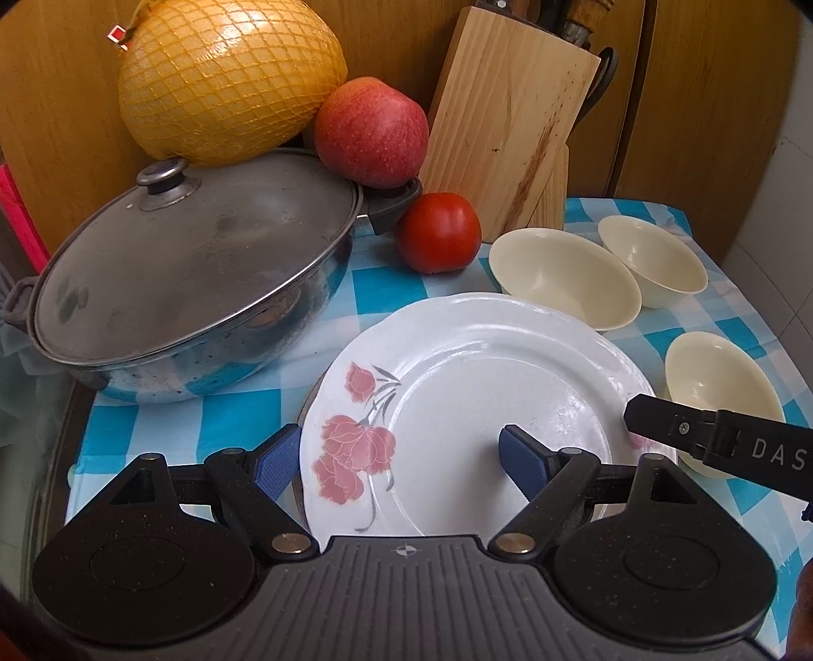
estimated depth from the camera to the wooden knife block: 26 cm
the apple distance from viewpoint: 21 cm
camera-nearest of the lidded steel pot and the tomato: the lidded steel pot
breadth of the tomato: 7 cm
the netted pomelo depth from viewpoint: 16 cm
